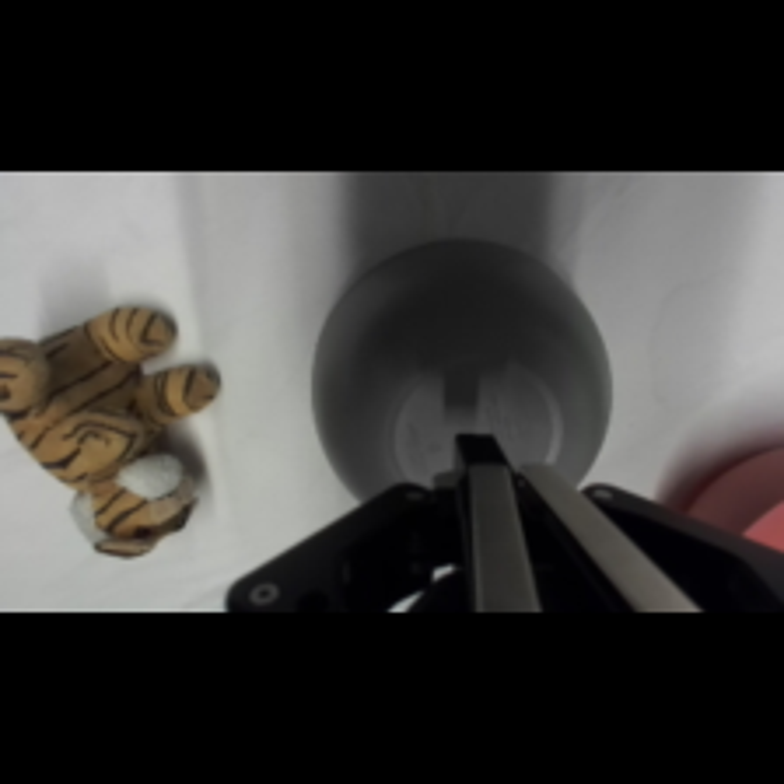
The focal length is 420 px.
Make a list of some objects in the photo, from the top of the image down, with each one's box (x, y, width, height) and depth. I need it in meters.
gray bowl: [315, 242, 297, 258]; 0.195 m
tiger plush toy: [0, 308, 220, 248]; 0.214 m
pink bowl: [686, 448, 98, 105]; 0.239 m

